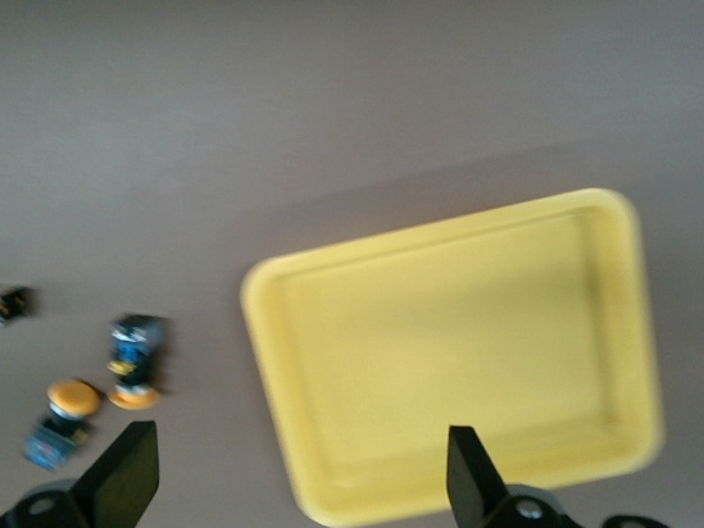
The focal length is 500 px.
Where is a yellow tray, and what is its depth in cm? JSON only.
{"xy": [498, 321], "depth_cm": 45.2}
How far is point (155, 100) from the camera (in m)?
0.42
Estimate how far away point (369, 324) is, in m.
0.45
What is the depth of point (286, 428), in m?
0.45
